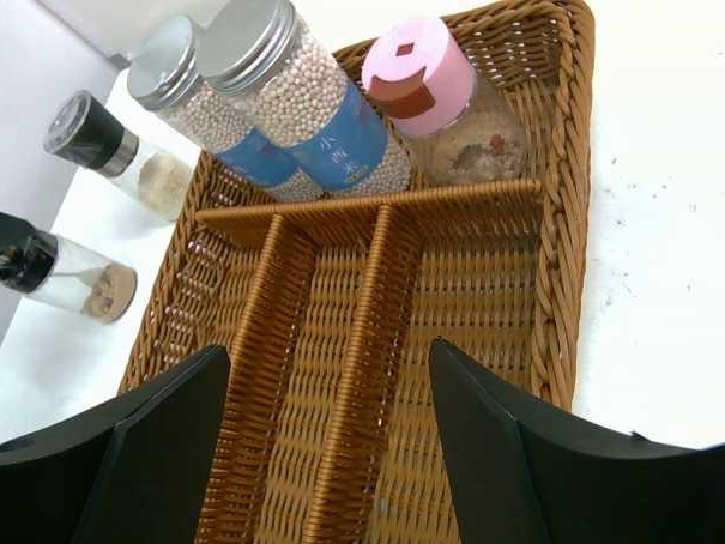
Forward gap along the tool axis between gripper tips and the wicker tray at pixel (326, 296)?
It's 133 mm.
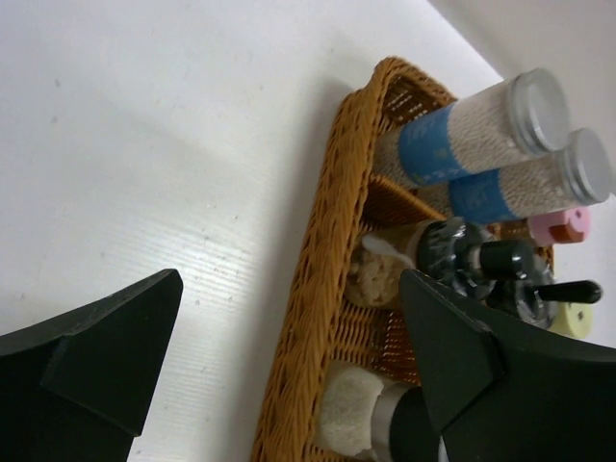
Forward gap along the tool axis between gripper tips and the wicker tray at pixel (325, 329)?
It's 24 mm.
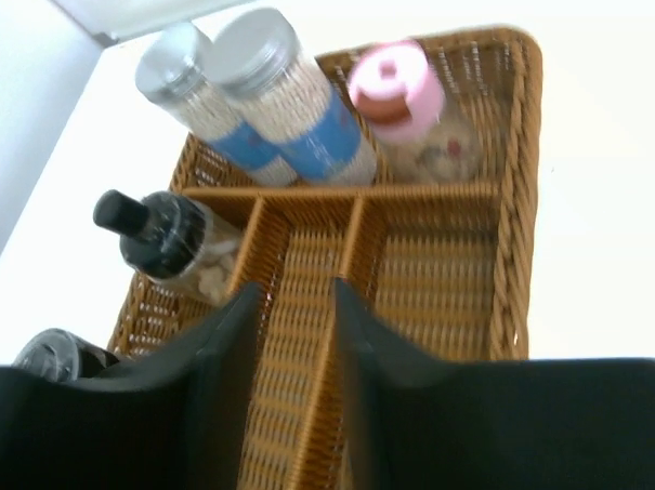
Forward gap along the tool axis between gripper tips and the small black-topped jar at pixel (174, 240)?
It's 91 mm.
